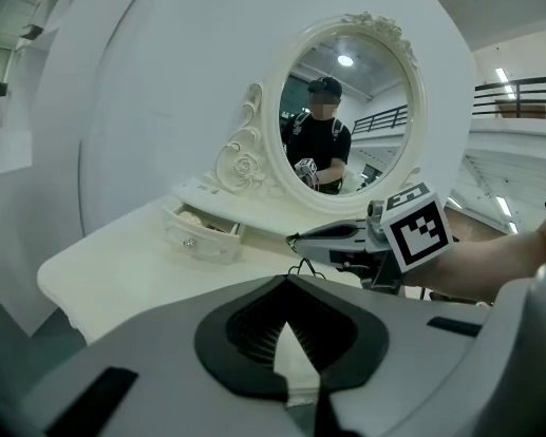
Query: What's the difference between how far the drawer at column 200, row 231 is and how far point column 313, row 293 is from the camera?
Result: About 22.2 centimetres
Query: Need the farther of point column 251, row 297 and point column 206, row 219 from the camera.
Result: Point column 206, row 219
Query: How far does the camera sit from point column 300, row 57?
Result: About 32.2 centimetres
